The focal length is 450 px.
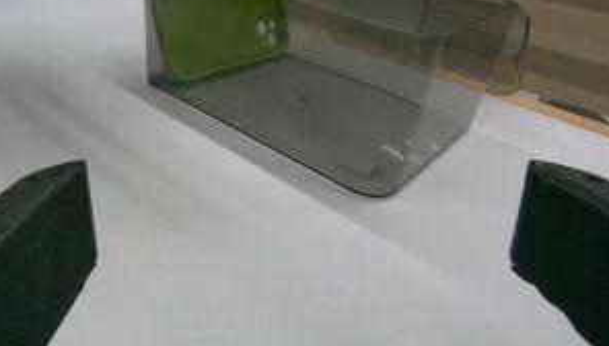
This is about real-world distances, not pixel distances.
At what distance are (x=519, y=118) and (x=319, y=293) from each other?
0.940 ft

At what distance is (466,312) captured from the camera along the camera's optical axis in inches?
8.04

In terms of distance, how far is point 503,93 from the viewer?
0.457m

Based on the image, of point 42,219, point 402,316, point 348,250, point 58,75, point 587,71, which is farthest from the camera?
point 587,71

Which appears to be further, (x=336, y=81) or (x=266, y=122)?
(x=266, y=122)

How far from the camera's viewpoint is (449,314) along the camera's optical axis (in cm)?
20.2

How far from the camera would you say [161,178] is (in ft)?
0.815

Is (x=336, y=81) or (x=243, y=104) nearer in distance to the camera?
(x=336, y=81)

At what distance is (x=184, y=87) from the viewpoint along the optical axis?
12.70 inches

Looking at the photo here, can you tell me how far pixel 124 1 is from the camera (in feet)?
1.802

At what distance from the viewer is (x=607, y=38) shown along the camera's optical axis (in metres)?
1.227

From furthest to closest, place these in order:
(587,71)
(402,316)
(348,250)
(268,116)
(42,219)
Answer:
(587,71)
(268,116)
(348,250)
(402,316)
(42,219)

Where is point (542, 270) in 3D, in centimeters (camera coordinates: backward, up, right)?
(-9.0, -1.8, 4.5)

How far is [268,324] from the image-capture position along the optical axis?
0.180m

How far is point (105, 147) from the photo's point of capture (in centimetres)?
26.6

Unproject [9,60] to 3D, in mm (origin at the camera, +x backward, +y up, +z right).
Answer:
(-348, 94, -248)

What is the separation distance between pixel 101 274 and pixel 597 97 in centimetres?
145.5

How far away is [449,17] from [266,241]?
247 mm

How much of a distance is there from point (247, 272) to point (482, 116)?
278mm

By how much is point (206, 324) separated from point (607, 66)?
4.650 ft

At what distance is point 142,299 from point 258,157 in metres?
0.126

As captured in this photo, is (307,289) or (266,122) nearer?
(307,289)

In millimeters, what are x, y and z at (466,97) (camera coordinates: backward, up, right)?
(-306, 50, 106)
